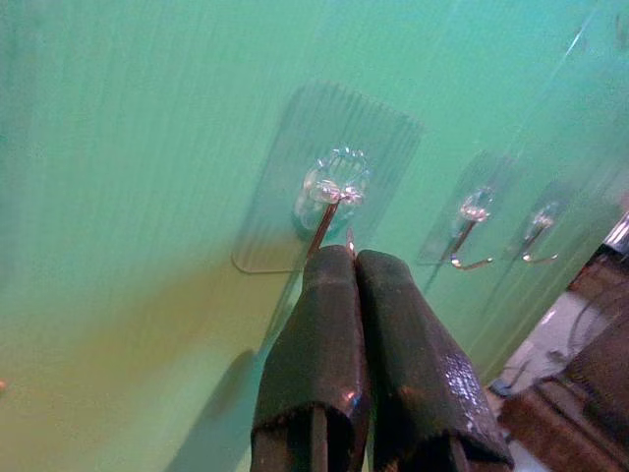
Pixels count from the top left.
Question: Of the surface at (513, 152) and the surface at (253, 86), which sits deeper in the scene?
Answer: the surface at (513, 152)

Question: What's the camera depth reading for the surface at (108, 453) in inches? Roughly is fine.
Answer: 4 in

Question: quick q: the surface at (267, 87) farther from cam than the surface at (98, 442)?
Answer: no

Question: The surface at (53, 197) vs the surface at (549, 251), which is nearer the lens?
Answer: the surface at (53, 197)

